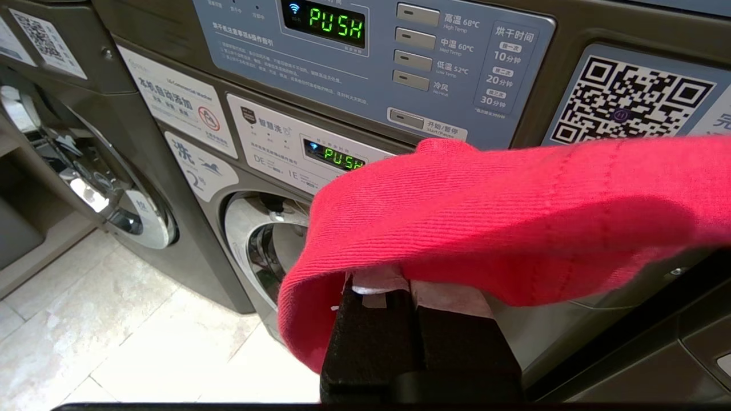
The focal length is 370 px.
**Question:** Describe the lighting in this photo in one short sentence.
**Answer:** The scene is brightly lit, with glare on the pale floor and shadows on the fabric.

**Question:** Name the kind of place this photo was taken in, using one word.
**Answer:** Laundromat

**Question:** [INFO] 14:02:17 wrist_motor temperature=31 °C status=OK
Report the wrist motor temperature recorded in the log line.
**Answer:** 31 °C

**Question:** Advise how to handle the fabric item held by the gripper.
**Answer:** Keep a firm grip on the cloth and lift it clear so that loose parts don't snag on the machines.

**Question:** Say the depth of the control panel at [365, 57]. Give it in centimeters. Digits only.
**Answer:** 26.9

